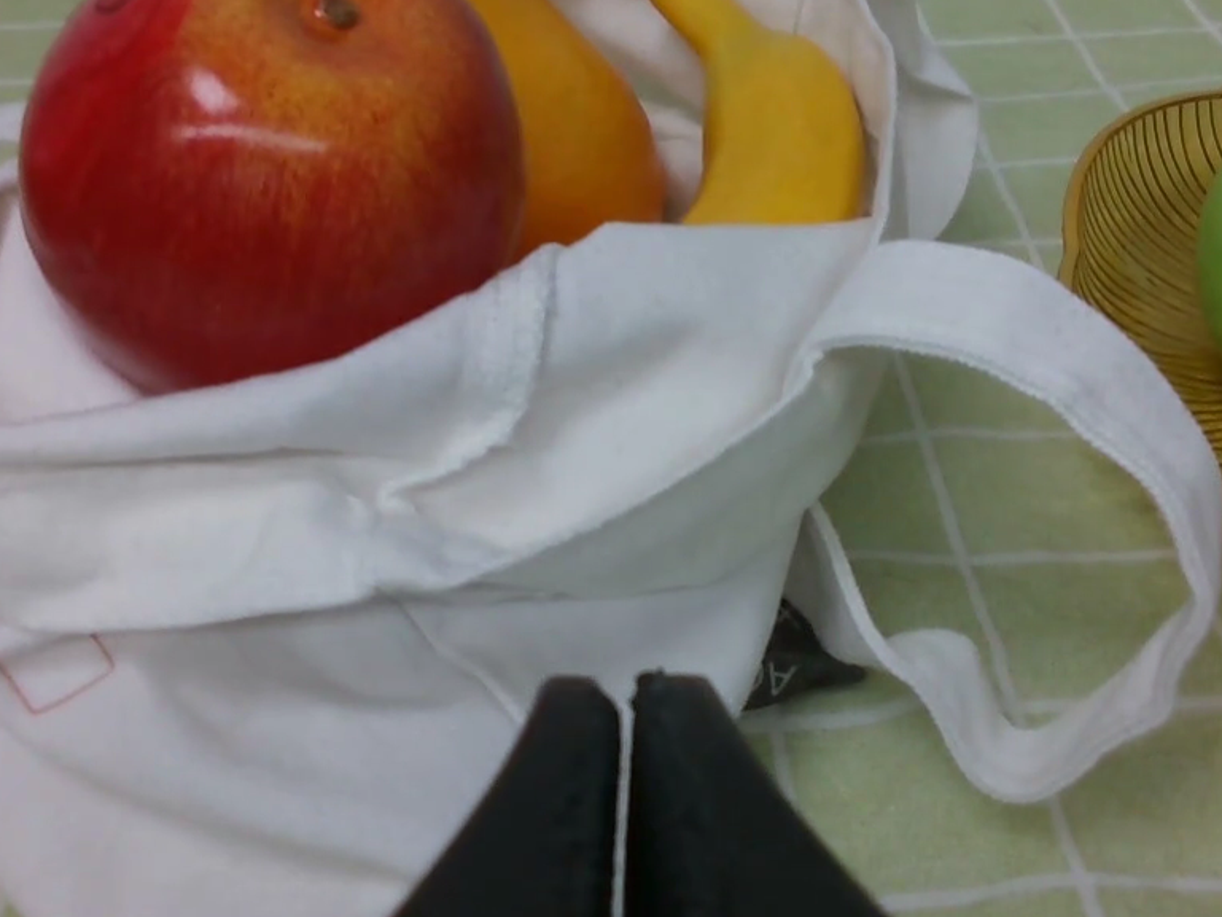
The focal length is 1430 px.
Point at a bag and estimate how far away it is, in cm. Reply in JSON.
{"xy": [331, 550], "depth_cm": 20.9}
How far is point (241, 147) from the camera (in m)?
0.199
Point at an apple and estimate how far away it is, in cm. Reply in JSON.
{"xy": [269, 145], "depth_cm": 19.9}
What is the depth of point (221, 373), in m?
0.216
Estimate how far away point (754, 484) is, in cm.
23.1
